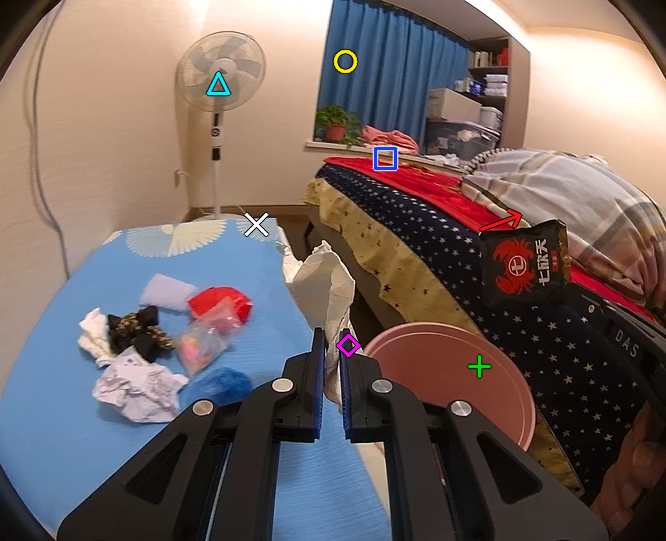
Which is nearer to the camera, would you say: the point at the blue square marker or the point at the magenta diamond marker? the point at the magenta diamond marker
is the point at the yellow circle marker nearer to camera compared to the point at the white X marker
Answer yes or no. no
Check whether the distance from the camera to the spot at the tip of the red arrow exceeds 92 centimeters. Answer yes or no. no
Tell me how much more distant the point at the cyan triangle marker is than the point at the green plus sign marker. 53.9 centimeters
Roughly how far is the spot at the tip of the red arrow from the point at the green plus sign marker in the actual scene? 29.8 centimeters
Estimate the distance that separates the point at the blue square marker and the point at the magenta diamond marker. 183.0 centimeters
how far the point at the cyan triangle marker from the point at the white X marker 88.2 centimeters
